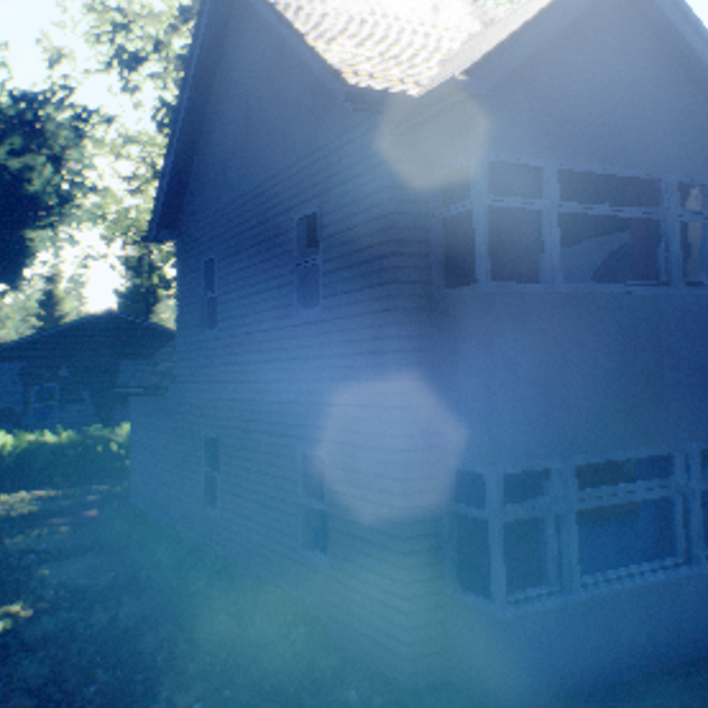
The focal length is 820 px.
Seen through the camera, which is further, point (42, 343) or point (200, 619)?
point (42, 343)

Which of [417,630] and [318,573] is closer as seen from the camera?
[417,630]

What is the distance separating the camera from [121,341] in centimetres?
3695

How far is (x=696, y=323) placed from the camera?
1045cm

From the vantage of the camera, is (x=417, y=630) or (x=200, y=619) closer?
(x=417, y=630)

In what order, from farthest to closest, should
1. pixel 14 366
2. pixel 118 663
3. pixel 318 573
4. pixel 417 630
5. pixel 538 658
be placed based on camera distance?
1. pixel 14 366
2. pixel 318 573
3. pixel 118 663
4. pixel 417 630
5. pixel 538 658

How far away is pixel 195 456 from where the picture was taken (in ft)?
57.7

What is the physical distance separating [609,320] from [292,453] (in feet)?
17.6

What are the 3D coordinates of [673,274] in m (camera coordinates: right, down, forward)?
(4.21, -1.06, 10.37)

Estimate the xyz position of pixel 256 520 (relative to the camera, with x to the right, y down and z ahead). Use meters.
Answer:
(-1.56, 2.70, 14.25)

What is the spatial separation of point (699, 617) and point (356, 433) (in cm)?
482

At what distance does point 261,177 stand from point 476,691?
858cm

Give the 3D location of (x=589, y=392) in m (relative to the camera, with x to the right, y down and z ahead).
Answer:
(2.81, 0.42, 9.59)

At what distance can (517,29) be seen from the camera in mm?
8556

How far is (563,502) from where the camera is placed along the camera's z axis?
9.37m

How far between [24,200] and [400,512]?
3079cm

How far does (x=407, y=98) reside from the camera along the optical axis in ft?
31.0

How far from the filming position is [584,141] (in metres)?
9.72

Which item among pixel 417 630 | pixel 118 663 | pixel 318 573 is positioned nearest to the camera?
pixel 417 630

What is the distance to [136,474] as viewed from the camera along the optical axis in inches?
894

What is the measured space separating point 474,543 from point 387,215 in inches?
158

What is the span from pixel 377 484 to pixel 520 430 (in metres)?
2.08

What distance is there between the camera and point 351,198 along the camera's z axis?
10.8m
